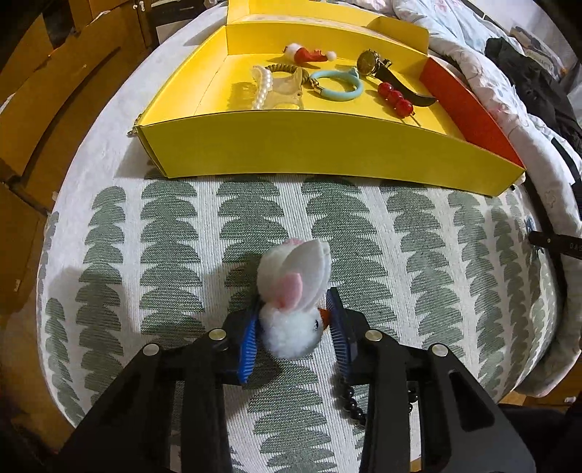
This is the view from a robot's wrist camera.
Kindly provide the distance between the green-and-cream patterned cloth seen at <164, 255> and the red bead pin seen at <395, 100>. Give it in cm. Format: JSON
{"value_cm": 25.6}
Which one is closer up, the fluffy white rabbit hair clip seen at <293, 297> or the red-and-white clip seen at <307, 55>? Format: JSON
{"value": "fluffy white rabbit hair clip"}
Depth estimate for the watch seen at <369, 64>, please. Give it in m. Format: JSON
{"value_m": 0.206}
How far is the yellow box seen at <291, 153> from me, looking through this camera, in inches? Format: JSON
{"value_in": 5.4}
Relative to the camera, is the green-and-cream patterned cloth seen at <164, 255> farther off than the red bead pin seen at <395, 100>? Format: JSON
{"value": false}
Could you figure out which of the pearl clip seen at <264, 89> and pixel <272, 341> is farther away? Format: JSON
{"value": "pearl clip seen at <264, 89>"}
